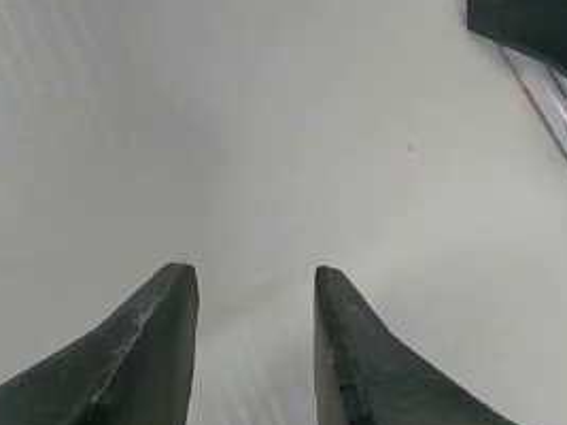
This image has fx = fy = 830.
| pixel (18,90) observed depth | 19.7 centimeters |
| pixel (22,219) z-depth | 19.7 centimeters |
| range pixel (338,281) to pixel (18,90) | 10.2 centimeters |
| 3D dist pixel (22,219) to pixel (531,162) | 14.7 centimeters |
